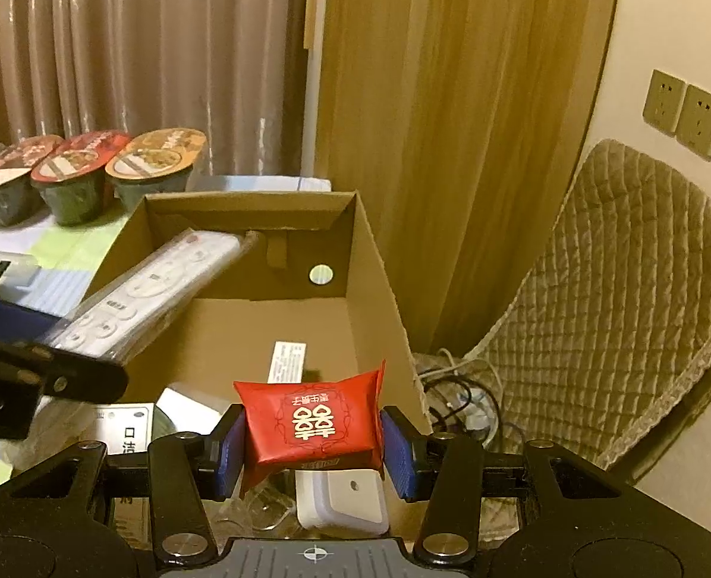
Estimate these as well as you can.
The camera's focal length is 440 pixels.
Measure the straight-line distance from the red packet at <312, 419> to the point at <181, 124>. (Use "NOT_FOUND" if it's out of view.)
159.8 cm
